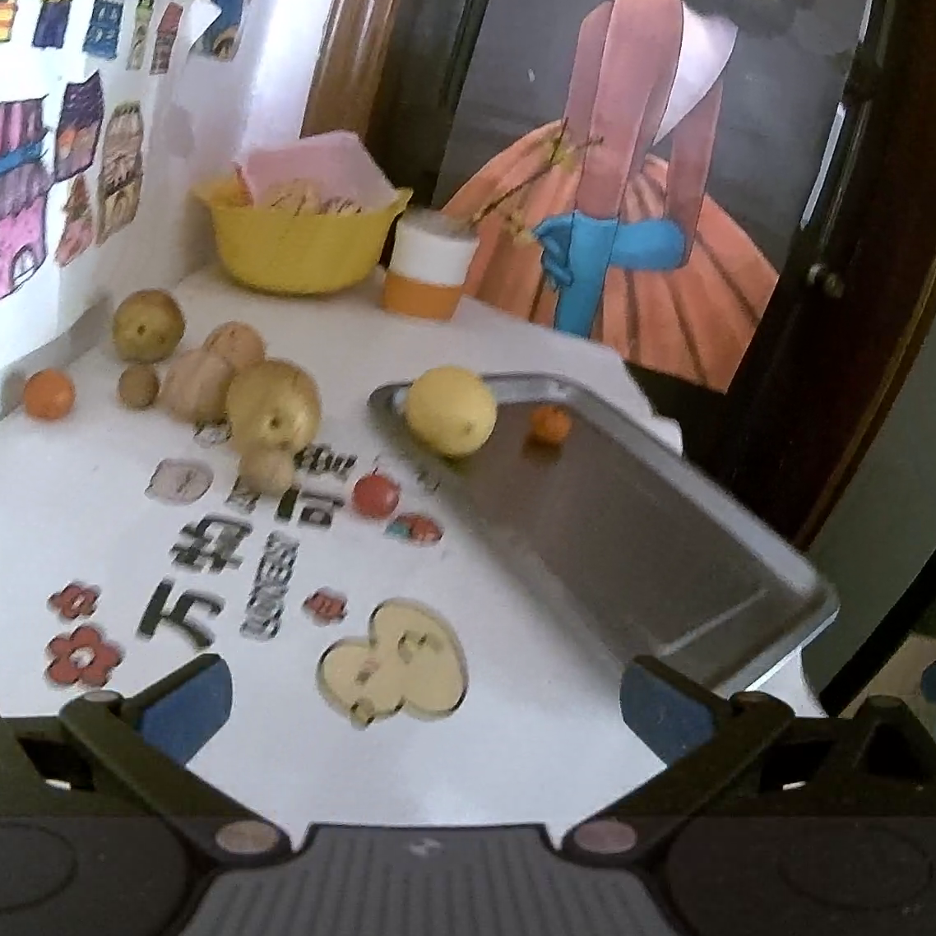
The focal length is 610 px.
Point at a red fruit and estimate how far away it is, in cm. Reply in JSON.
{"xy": [377, 495], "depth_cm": 31.2}
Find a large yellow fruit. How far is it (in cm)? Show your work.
Location: (451, 411)
Endpoints: (420, 375), (481, 448)
Size in the image = √((481 - 420)² + (448 - 375)²) = 95 px
Real size ≈ 5.8 cm
Distance from the camera = focal length · real size / size in the image = 610 · 5.8 / 95 = 37.2 cm
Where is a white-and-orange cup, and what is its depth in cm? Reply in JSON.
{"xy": [432, 275], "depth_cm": 55.5}
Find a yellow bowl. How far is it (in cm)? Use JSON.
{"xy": [303, 243], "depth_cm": 49.9}
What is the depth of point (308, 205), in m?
0.482
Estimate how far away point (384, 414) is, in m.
0.393
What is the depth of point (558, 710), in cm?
24.1
